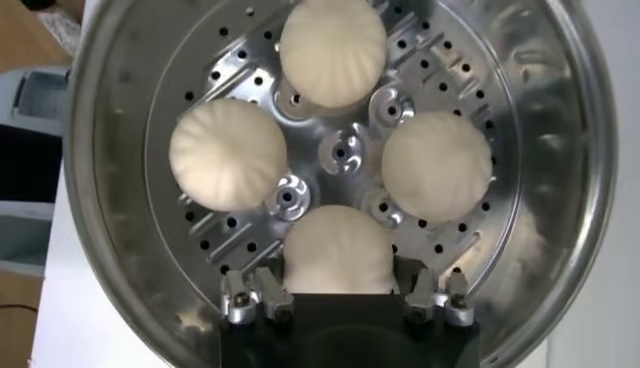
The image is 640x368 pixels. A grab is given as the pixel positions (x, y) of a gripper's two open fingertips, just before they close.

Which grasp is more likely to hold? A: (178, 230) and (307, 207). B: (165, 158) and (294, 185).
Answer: B

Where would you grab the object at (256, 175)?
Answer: [[203, 216], [262, 96]]

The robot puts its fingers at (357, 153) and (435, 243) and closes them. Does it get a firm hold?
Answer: No

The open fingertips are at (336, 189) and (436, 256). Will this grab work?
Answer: No

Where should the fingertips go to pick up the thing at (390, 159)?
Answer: [[416, 106], [446, 230]]

